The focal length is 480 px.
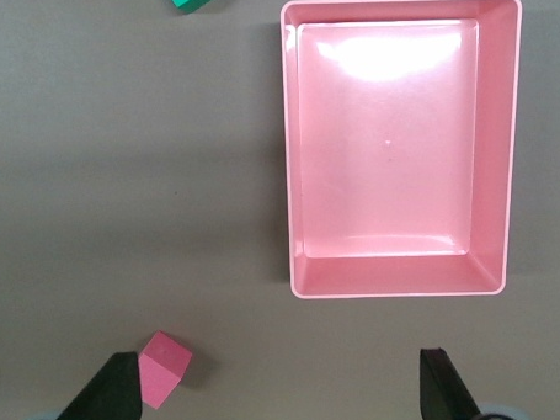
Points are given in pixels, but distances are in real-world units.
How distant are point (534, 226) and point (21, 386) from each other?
75.9cm

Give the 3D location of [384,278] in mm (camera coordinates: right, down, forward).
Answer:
(126, 82, 570)

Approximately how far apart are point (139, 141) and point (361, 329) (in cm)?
38.9

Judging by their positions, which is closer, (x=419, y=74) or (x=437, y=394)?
(x=437, y=394)

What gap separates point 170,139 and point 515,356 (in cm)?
55.6

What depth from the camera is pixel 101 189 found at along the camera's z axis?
63.9 centimetres

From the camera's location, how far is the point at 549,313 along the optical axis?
2.080 feet

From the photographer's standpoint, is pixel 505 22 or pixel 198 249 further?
pixel 198 249

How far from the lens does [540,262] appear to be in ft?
2.021

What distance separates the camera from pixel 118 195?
0.639 m

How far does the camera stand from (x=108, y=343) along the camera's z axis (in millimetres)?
701

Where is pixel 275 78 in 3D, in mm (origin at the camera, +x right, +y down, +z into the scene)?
(-6, -163, 581)

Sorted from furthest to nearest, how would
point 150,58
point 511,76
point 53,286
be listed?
1. point 53,286
2. point 150,58
3. point 511,76

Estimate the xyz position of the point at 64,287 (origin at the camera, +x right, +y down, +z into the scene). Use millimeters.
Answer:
(-296, 106, 683)

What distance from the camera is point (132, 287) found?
26.56 inches

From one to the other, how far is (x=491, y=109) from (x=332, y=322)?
347mm

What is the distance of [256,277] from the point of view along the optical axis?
0.656m

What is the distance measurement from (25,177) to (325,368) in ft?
1.581

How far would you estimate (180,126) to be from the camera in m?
0.608

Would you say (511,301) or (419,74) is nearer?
(419,74)

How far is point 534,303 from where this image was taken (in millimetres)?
632

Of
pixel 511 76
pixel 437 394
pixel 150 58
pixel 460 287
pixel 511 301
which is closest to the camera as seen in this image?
pixel 437 394

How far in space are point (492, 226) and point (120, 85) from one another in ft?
1.584
